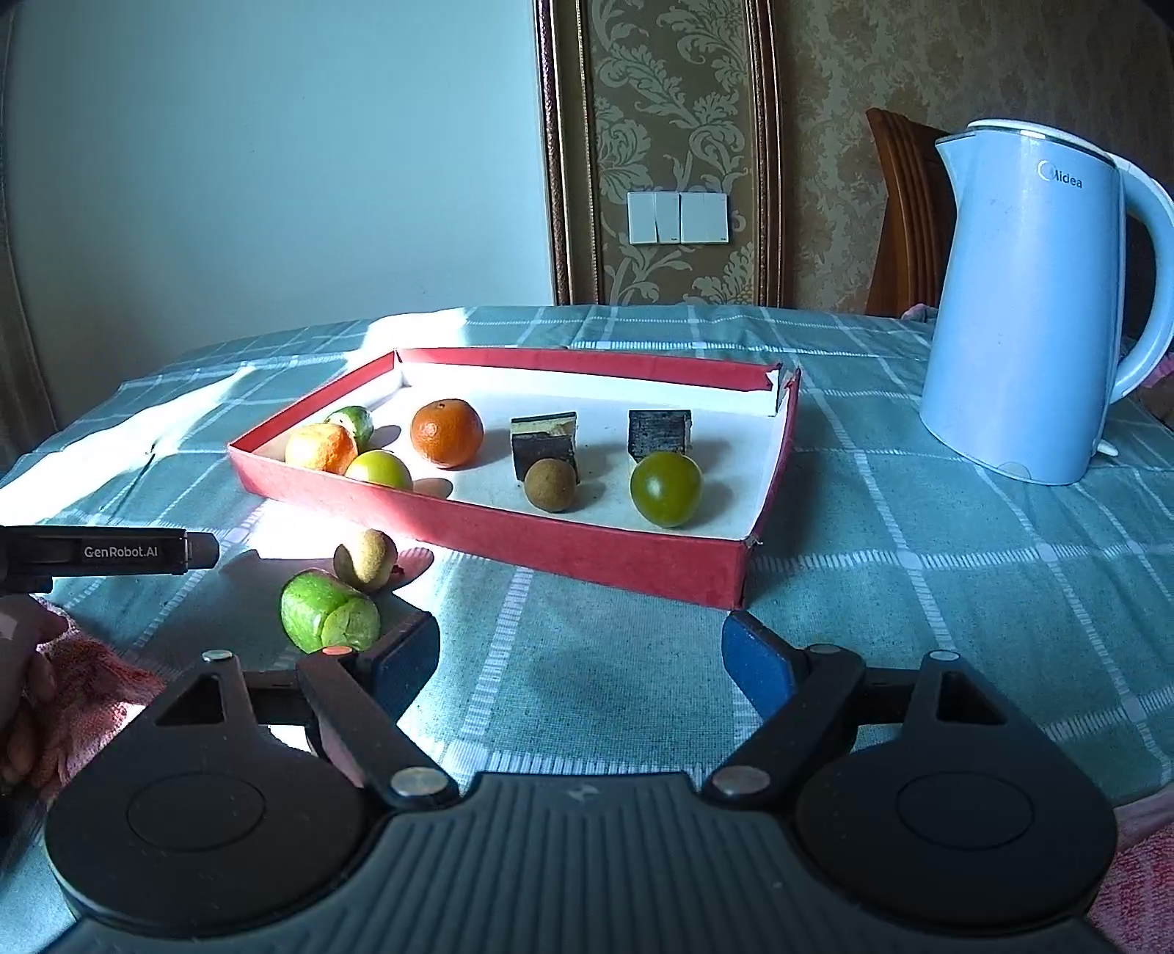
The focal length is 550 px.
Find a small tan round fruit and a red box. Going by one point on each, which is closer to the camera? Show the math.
Small tan round fruit: at (548, 481), depth: about 26.4 cm
Red box: at (743, 405), depth: about 34.8 cm
Depths: 26.4 < 34.8
Closer: small tan round fruit
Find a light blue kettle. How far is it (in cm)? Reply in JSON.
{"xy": [1025, 376], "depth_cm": 25.4}
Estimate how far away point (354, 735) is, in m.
0.064
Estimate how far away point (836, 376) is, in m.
0.430
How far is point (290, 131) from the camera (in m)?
0.716
